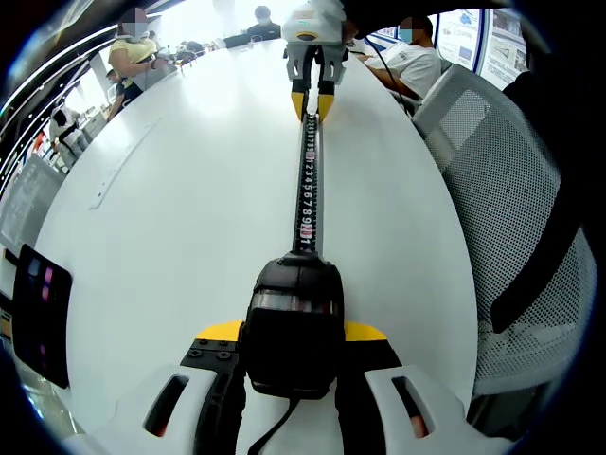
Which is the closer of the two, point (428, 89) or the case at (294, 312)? The case at (294, 312)
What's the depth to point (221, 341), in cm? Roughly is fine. 8 cm
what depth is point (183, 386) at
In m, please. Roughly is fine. 0.05 m
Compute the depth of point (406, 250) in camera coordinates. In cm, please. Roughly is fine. 18 cm
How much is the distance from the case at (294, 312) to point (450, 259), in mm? 198 mm
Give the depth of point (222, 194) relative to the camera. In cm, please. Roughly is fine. 22 cm
